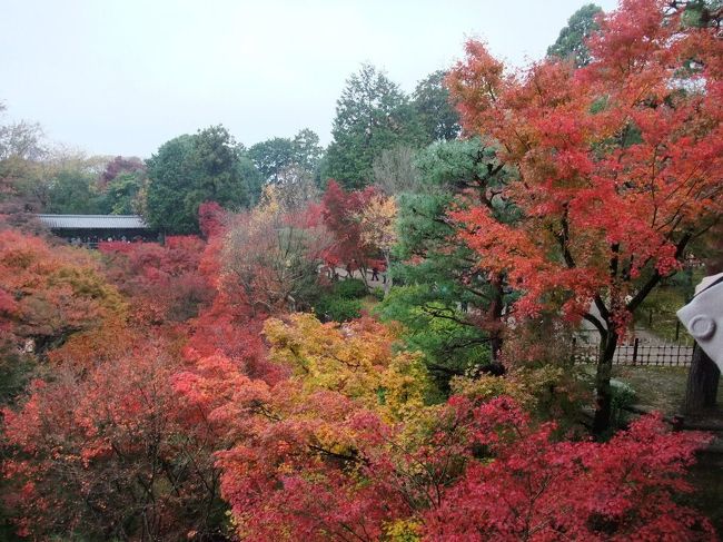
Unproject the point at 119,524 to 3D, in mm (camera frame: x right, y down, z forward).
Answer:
(-4878, 5113, 10531)

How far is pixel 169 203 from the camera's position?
33469 mm

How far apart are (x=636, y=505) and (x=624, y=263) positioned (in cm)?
392

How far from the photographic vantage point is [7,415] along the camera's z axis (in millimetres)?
12430

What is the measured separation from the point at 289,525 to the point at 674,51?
10926 millimetres

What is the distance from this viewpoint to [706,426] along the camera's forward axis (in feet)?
33.4

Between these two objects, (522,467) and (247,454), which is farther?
(247,454)

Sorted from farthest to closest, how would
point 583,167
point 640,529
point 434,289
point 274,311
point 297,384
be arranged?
point 274,311 > point 434,289 > point 297,384 > point 583,167 > point 640,529

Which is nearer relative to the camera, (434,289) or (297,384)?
(297,384)

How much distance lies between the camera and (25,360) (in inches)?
572

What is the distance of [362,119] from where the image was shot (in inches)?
1351

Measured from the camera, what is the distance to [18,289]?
17219mm

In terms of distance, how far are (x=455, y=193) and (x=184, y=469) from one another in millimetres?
8732

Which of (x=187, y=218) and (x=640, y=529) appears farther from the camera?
(x=187, y=218)

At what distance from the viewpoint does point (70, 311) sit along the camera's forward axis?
17547 mm

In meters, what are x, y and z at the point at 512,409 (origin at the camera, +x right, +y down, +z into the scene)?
(2.01, 1.84, 6.96)

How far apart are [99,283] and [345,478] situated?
16171 millimetres

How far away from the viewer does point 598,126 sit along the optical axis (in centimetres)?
767

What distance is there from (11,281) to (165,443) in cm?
1011

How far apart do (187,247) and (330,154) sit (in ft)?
39.6

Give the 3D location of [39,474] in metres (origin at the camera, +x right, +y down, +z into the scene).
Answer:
(-7.25, 4.58, 11.77)

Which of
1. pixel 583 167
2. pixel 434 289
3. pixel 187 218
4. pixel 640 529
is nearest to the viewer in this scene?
pixel 640 529

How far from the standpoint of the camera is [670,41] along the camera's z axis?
10820 millimetres
